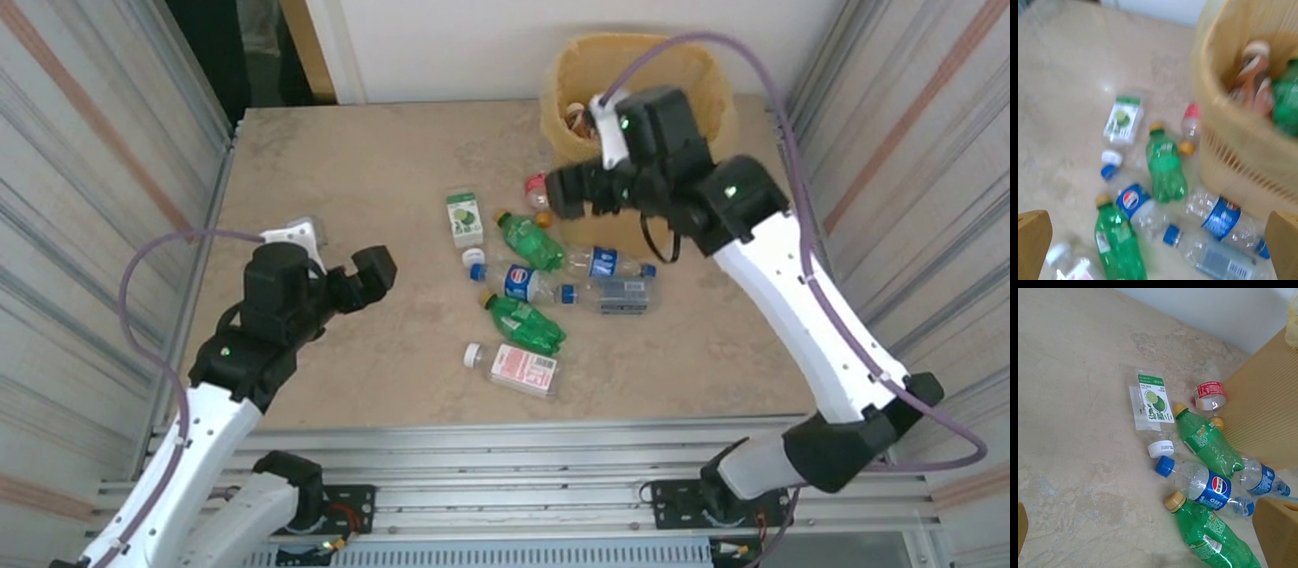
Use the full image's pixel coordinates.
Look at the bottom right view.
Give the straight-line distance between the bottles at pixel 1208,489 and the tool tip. 274 mm.
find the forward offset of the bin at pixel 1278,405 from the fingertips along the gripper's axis 274 mm more.
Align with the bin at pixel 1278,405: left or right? I'm going with right.
